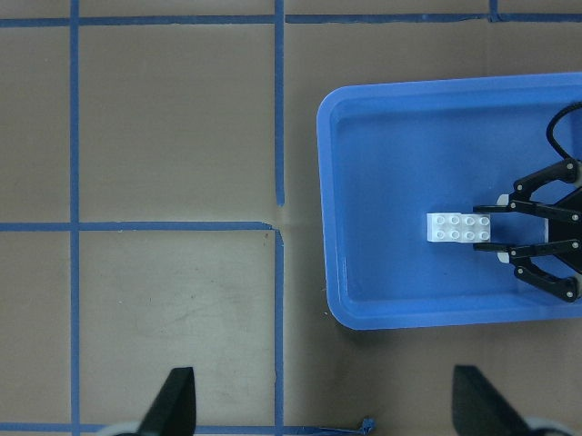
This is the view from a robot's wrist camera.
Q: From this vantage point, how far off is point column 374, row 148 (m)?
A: From the lens, point column 374, row 148 is about 0.487 m away.
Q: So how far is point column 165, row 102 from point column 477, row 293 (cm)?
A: Between point column 165, row 102 and point column 477, row 293, the distance is 42.4 cm.
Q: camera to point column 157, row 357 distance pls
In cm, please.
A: Point column 157, row 357 lies at roughly 49.4 cm from the camera.
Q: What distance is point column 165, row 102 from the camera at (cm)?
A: The camera sees point column 165, row 102 at a depth of 49.1 cm.
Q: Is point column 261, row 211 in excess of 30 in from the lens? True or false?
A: false
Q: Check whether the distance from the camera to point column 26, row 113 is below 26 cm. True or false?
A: false
